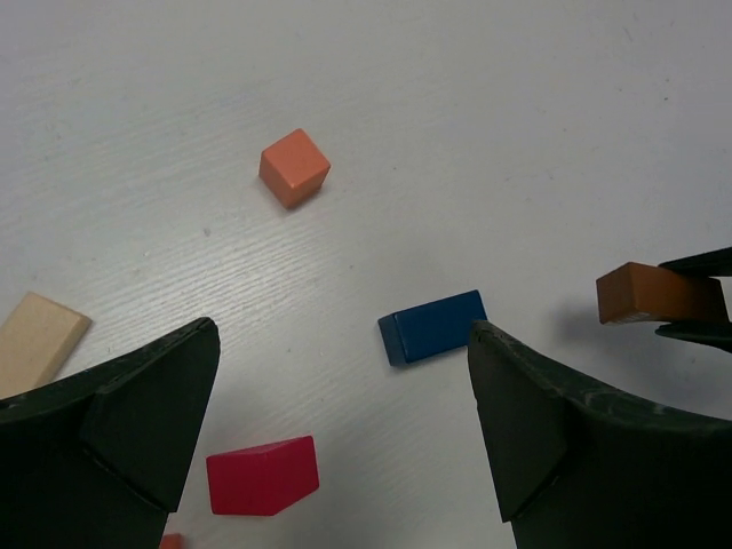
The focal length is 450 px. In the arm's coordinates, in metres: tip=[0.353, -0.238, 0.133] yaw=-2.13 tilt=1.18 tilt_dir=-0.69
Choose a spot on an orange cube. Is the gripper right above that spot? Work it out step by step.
Orange cube: at (293, 166)
Going straight down, the gripper lands at: (286, 362)
Offset right in the picture ≈ -0.006 m
Offset up in the picture ≈ 0.108 m
Picture right, in the arm's axes = (cos(yaw), sin(yaw)) = (cos(-2.13), sin(-2.13)) = (-0.531, -0.848)
Picture up, in the arm's axes = (-sin(yaw), cos(yaw)) = (0.848, -0.531)
Move = offset right × picture right + offset up × picture up = -0.006 × (-0.531, -0.848) + 0.108 × (0.848, -0.531) = (0.095, -0.052) m
Target = tip + move = (0.353, -0.238) + (0.095, -0.052) = (0.448, -0.290) m
Distance to move = √(0.095² + (-0.052)²) = 0.108 m
Lined up (within 0.02 m)? 0.108 ≥ 0.02, so no
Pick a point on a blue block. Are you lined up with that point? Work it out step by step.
Blue block: at (426, 331)
Going straight down, the gripper lands at: (286, 362)
Offset right in the picture ≈ 0.074 m
Offset up in the picture ≈ 0.018 m
Picture right, in the arm's axes = (cos(yaw), sin(yaw)) = (cos(-2.13), sin(-2.13)) = (-0.531, -0.848)
Picture up, in the arm's axes = (-sin(yaw), cos(yaw)) = (0.848, -0.531)
Move = offset right × picture right + offset up × picture up = 0.074 × (-0.531, -0.848) + 0.018 × (0.848, -0.531) = (-0.024, -0.072) m
Target = tip + move = (0.353, -0.238) + (-0.024, -0.072) = (0.329, -0.310) m
Distance to move = √((-0.024)² + (-0.072)²) = 0.076 m
Lined up (within 0.02 m)? 0.076 ≥ 0.02, so no
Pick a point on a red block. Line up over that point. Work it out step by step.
Red block: at (257, 480)
Going straight down, the gripper lands at: (286, 362)
Offset right in the picture ≈ -0.014 m
Offset up in the picture ≈ -0.060 m
Picture right, in the arm's axes = (cos(yaw), sin(yaw)) = (cos(-2.13), sin(-2.13)) = (-0.531, -0.848)
Picture up, in the arm's axes = (-sin(yaw), cos(yaw)) = (0.848, -0.531)
Move = offset right × picture right + offset up × picture up = -0.014 × (-0.531, -0.848) + (-0.060) × (0.848, -0.531) = (-0.043, 0.044) m
Target = tip + move = (0.353, -0.238) + (-0.043, 0.044) = (0.310, -0.194) m
Distance to move = √((-0.043)² + 0.044²) = 0.062 m
Lined up to begin with (within 0.02 m)? 0.062 ≥ 0.02, so no
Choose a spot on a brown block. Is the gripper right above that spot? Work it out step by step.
Brown block: at (638, 292)
Going straight down, the gripper lands at: (286, 362)
Offset right in the picture ≈ 0.178 m
Offset up in the picture ≈ 0.037 m
Picture right, in the arm's axes = (cos(yaw), sin(yaw)) = (cos(-2.13), sin(-2.13)) = (-0.531, -0.848)
Picture up, in the arm's axes = (-sin(yaw), cos(yaw)) = (0.848, -0.531)
Move = offset right × picture right + offset up × picture up = 0.178 × (-0.531, -0.848) + 0.037 × (0.848, -0.531) = (-0.063, -0.171) m
Target = tip + move = (0.353, -0.238) + (-0.063, -0.171) = (0.290, -0.409) m
Distance to move = √((-0.063)² + (-0.171)²) = 0.182 m
Lined up (within 0.02 m)? 0.182 ≥ 0.02, so no
